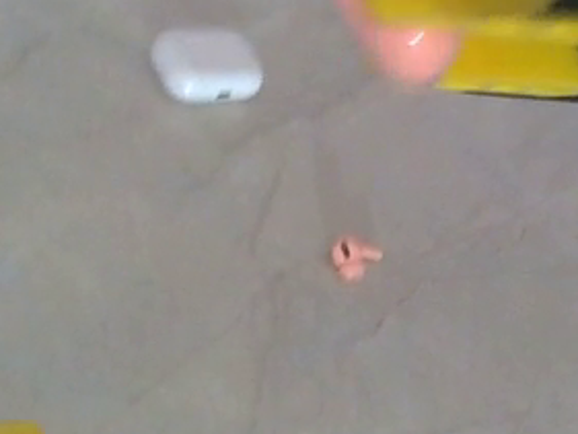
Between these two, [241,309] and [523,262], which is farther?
[523,262]

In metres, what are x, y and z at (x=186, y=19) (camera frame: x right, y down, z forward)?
(-0.061, -0.118, 0.483)

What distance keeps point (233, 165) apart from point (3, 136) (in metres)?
0.111

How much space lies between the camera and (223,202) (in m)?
0.408

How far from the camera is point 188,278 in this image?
371 millimetres

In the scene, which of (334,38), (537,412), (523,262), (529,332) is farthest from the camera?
(334,38)

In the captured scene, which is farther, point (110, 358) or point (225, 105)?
point (225, 105)

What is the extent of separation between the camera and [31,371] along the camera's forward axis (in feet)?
1.046

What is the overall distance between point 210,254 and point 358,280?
3.04 inches

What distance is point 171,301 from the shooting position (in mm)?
362

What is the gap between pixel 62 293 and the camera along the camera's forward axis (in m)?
0.344

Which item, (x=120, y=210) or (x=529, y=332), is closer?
(x=120, y=210)

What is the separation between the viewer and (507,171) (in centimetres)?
51.9

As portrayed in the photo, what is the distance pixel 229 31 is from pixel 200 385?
0.690ft

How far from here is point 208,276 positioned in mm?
377

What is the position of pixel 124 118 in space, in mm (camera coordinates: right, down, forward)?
(-82, -50, 415)

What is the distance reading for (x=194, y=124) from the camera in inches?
17.03

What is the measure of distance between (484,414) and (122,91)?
0.244 m

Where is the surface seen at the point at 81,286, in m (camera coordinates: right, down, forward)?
(-0.085, 0.028, 0.348)

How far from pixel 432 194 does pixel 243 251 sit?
0.454ft

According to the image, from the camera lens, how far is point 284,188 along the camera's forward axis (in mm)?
431

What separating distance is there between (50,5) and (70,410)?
0.761 feet

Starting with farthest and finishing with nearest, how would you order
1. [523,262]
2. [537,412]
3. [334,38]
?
1. [334,38]
2. [523,262]
3. [537,412]
